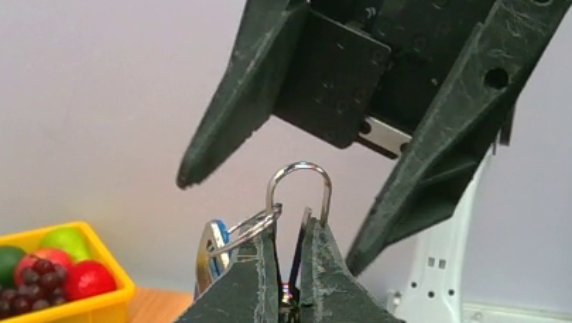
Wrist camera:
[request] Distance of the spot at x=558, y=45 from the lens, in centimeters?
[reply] About 75.0 centimeters
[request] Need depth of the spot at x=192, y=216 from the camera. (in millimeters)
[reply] About 942 millimeters
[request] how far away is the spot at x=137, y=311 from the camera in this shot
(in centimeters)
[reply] About 85.4 centimeters
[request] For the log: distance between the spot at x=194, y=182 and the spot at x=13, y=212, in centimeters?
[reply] About 91.2 centimeters
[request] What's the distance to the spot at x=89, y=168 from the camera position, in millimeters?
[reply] About 955 millimeters
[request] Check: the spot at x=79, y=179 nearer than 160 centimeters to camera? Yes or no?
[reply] Yes
